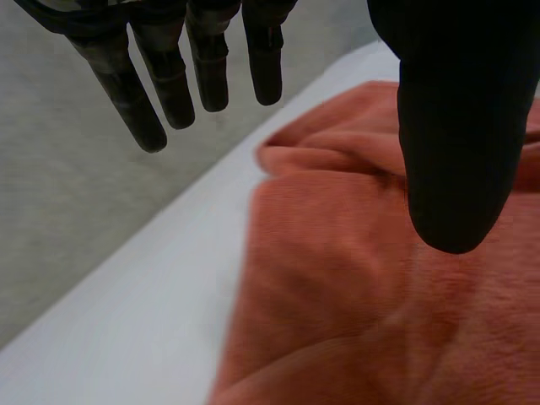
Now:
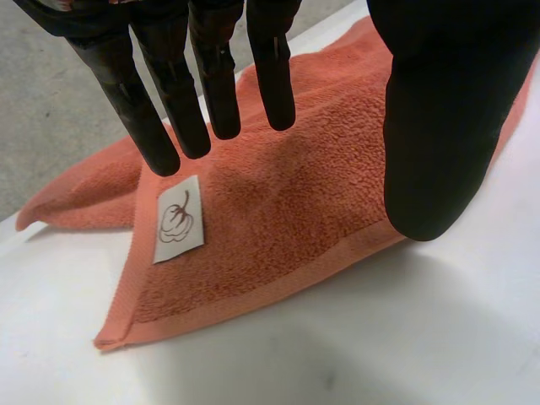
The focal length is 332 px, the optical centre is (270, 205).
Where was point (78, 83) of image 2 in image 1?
[62, 209]
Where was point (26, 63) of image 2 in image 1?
[12, 203]
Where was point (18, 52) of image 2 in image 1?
[3, 196]
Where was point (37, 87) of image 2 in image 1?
[24, 222]
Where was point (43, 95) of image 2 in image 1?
[30, 228]
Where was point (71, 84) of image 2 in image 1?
[55, 212]
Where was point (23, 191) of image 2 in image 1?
[18, 319]
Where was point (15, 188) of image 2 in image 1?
[10, 318]
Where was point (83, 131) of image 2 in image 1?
[70, 251]
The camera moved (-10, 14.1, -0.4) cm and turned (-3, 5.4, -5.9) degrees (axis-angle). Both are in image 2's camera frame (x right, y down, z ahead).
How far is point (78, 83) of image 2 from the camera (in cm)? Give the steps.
Match in image 1: (62, 209)
Lens distortion: small
Corrected for the turn = (62, 209) rotated by (3, -5.4, 5.9) degrees = (17, 167)
Disparity in y = 167 - 83 = 84 px
Pixels from centre = 167 - 205 = -38 px
Depth = (focal length · move down - pixels from centre · move ahead) / disparity = (332 · 14.1 - (-38) · (-0.4)) / 84 = (4681.2 - 15.2) / 84 = 4666 / 84 = 55.5 cm
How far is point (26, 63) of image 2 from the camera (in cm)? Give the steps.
Match in image 1: (12, 203)
Lens distortion: small
Corrected for the turn = (12, 203) rotated by (3, -5.4, 5.9) degrees = (-41, 154)
Disparity in y = 154 - 63 = 91 px
Pixels from centre = 154 - 205 = -51 px
Depth = (focal length · move down - pixels from centre · move ahead) / disparity = (332 · 14.1 - (-51) · (-0.4)) / 91 = (4681.2 - 20.4) / 91 = 4660.8 / 91 = 51.2 cm
